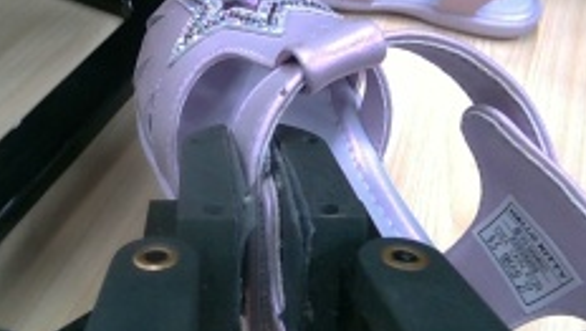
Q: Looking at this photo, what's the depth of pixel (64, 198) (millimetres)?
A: 225 millimetres
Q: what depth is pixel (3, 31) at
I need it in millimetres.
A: 281 millimetres
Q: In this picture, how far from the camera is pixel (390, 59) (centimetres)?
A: 31.8 centimetres
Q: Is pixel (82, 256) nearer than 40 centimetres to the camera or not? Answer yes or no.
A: yes
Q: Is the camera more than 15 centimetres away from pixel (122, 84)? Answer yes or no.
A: yes
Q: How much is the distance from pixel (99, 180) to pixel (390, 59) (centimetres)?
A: 17.5 centimetres
